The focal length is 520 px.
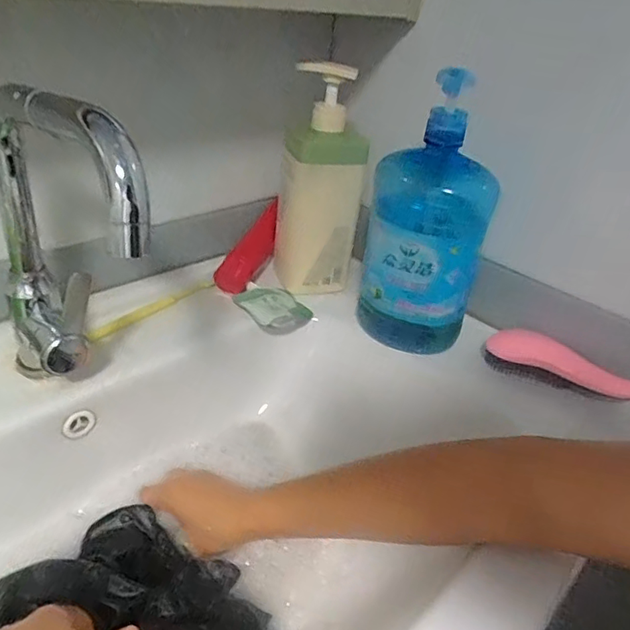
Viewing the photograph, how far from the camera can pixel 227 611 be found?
391mm

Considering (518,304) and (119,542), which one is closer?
(119,542)

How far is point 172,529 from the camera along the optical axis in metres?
0.456

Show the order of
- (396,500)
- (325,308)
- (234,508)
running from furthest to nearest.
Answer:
(325,308)
(234,508)
(396,500)

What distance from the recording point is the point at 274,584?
1.444 feet

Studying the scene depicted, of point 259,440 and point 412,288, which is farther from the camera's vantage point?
point 259,440

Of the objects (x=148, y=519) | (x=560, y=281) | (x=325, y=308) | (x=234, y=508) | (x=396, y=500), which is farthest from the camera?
(x=325, y=308)

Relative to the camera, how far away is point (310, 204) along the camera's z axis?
605 mm

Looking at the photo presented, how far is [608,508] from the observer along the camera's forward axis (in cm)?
29.2

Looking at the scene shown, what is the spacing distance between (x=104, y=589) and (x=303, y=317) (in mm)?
311

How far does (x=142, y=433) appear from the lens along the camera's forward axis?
1.694 ft

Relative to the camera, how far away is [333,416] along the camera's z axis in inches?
22.50

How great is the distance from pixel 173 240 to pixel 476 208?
33.0 cm

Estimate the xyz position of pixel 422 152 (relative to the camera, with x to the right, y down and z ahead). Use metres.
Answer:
(0.094, -0.143, 0.462)

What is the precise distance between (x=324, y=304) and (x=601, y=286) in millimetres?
282

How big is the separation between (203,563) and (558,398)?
358 mm

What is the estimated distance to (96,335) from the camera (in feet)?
1.652

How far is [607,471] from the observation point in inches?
11.94

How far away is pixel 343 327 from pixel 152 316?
0.205 m

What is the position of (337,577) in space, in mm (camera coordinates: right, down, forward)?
(19, 222, 445)

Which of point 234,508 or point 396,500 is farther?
point 234,508

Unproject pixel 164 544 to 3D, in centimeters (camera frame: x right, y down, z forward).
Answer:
(-12.8, 19.6, 44.8)

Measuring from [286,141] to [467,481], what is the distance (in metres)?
0.364
